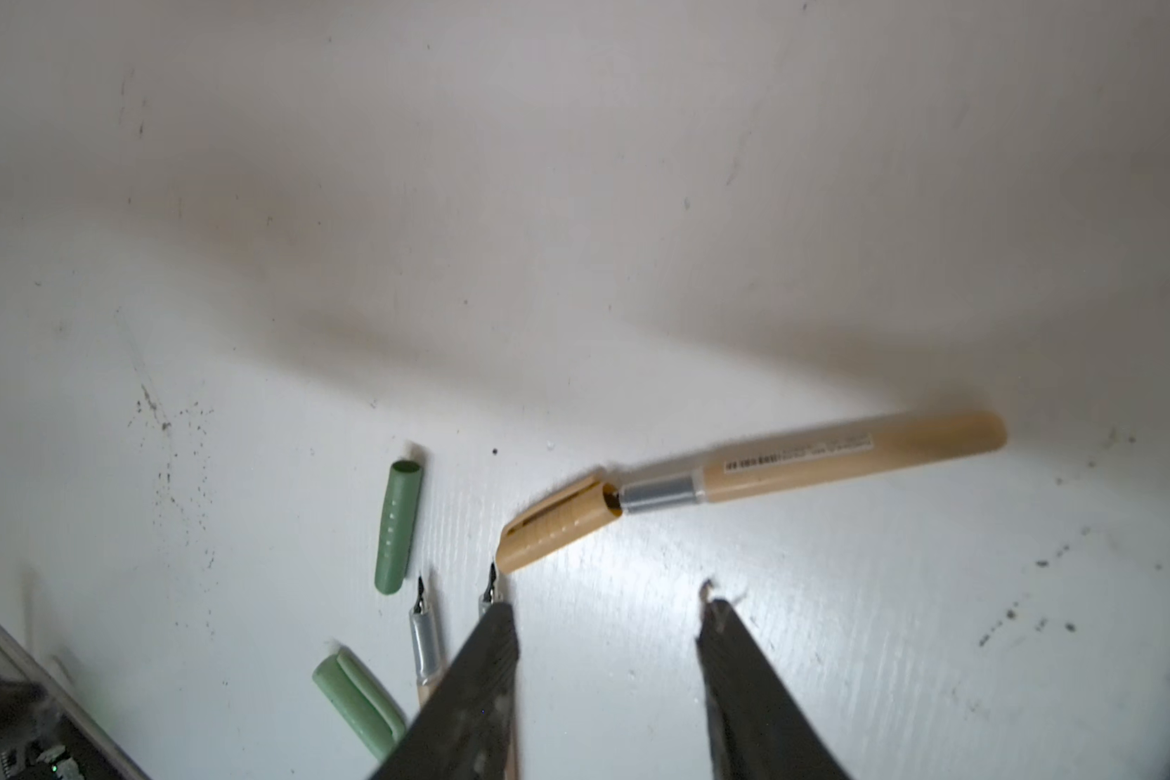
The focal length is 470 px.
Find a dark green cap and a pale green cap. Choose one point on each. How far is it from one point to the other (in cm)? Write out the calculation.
Dark green cap: pixel (398, 528), depth ≈ 20.8 cm
Pale green cap: pixel (358, 701), depth ≈ 23.1 cm
Offset in the image plane ≈ 9.3 cm
Depth offset = 23.1 − 20.8 = 2.3 cm
Distance = √(offset in the image plane² + depth offset²) = √(9.3² + 2.3²) = 9.6 cm
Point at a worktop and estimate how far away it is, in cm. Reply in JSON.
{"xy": [574, 169], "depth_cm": 17.0}
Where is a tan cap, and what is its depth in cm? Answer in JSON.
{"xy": [559, 522], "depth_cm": 17.5}
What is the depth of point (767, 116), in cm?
14.4
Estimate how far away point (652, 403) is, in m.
0.17
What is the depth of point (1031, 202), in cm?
12.1
